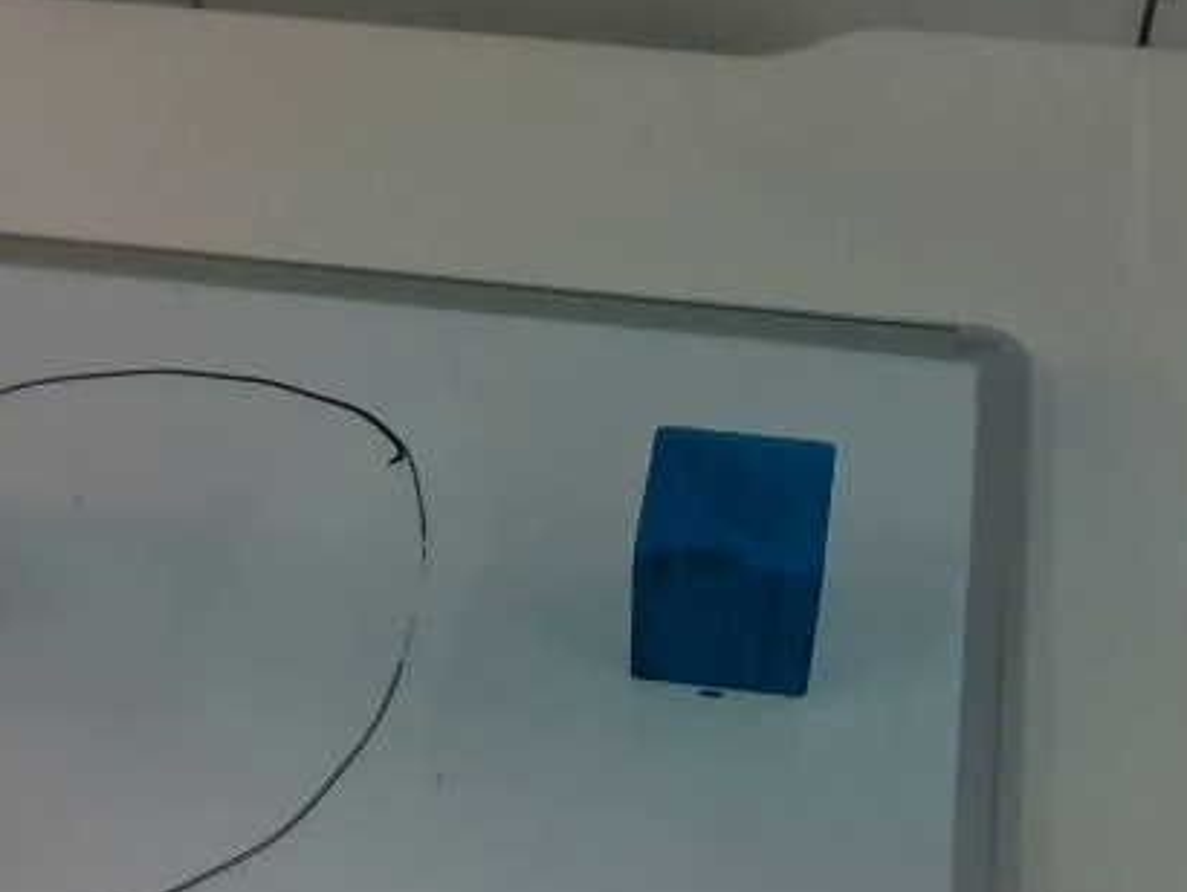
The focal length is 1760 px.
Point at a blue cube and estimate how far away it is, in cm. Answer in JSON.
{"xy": [733, 557], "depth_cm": 44.4}
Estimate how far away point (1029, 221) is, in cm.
63.0
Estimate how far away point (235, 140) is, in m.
0.65
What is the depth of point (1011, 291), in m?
0.60
